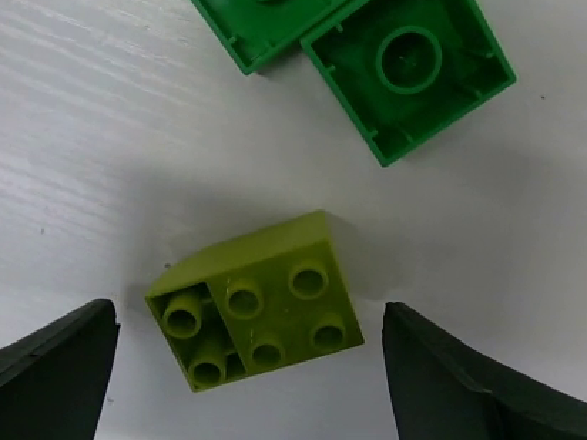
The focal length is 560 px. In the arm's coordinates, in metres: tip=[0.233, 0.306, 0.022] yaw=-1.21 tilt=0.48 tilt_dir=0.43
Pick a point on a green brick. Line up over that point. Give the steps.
Green brick: pixel (258, 304)
Going straight down, the gripper lands at: (247, 314)
Gap right in the image ≈ 0.005 m
Gap up in the image ≈ 0.012 m
Image right, in the arm's axes = (cos(yaw), sin(yaw)) = (cos(-1.21), sin(-1.21)) = (0.353, -0.936)
Image up, in the arm's axes = (-sin(yaw), cos(yaw)) = (0.936, 0.353)
Move = gap right × image right + gap up × image up = 0.005 × (0.353, -0.936) + 0.012 × (0.936, 0.353) = (0.013, 0.000) m
Goal = tip + move = (0.233, 0.306) + (0.013, 0.000) = (0.246, 0.306) m
Distance to move = √(0.013² + 0.000²) = 0.013 m
Lined up to begin with (within 0.02 m)? 0.013 < 0.02, so yes
